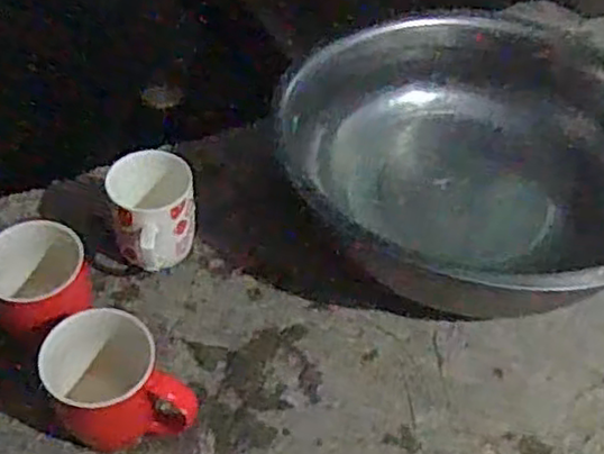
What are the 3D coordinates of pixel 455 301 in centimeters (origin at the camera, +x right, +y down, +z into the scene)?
(13.3, 6.5, 68.0)

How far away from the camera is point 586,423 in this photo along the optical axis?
60.2cm

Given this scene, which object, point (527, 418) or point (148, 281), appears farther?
point (148, 281)

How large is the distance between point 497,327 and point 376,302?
0.339 ft

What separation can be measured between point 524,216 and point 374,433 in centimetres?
25.8

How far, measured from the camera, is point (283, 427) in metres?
0.589

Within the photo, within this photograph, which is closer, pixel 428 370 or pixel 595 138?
pixel 428 370

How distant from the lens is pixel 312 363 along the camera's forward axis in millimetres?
632

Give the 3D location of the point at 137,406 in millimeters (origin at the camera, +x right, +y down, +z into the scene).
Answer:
(-126, 137, 578)

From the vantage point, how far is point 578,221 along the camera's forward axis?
708 mm

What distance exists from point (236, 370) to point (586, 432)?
273 millimetres

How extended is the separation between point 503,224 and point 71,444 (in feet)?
1.384

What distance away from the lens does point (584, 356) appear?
0.644m

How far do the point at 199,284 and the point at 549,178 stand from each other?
342 mm

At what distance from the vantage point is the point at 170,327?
2.127 ft

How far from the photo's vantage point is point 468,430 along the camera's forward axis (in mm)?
591

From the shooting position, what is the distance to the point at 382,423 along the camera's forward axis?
0.595 meters

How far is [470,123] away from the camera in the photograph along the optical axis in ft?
2.536

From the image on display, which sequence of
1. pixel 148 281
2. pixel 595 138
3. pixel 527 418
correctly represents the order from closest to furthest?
pixel 527 418 < pixel 148 281 < pixel 595 138

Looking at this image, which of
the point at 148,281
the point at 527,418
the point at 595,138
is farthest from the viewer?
the point at 595,138

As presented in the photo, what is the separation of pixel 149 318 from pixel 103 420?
0.359 ft

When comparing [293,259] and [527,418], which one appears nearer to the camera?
[527,418]

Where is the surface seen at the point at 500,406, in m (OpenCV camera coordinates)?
(0.154, 0.140, 0.607)
